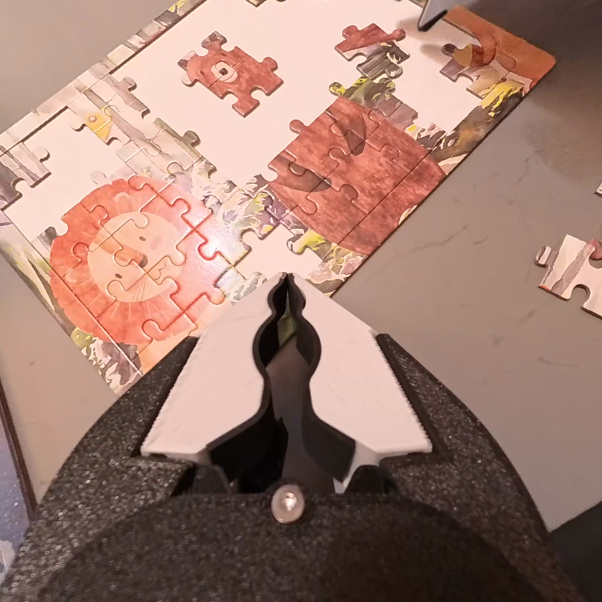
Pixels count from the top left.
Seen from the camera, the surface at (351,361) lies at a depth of 9 centimeters.
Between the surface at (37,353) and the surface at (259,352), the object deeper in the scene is the surface at (37,353).
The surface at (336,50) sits 19 centimeters from the camera.
